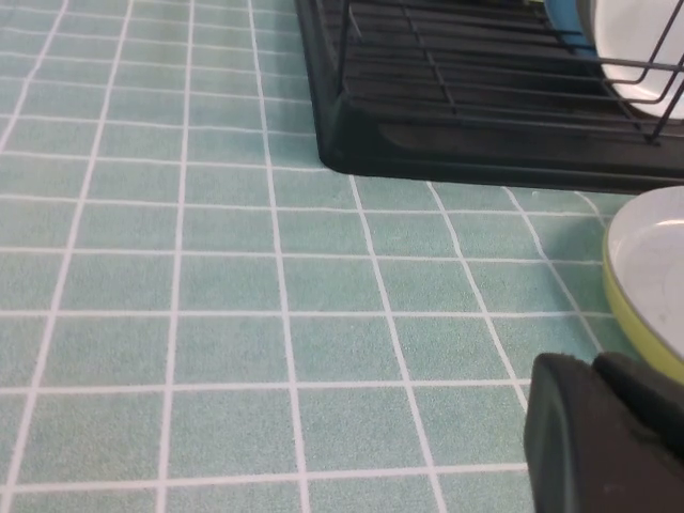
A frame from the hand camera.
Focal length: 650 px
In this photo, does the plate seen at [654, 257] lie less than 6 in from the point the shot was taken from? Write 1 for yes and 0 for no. 0
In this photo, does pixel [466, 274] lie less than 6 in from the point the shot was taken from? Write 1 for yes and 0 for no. 0
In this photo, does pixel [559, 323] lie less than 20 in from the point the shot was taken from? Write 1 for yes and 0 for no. 1
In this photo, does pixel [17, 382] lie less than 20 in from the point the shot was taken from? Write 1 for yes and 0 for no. 1
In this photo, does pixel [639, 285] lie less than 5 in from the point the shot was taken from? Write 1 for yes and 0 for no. 0
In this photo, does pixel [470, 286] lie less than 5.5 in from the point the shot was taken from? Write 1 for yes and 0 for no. 0
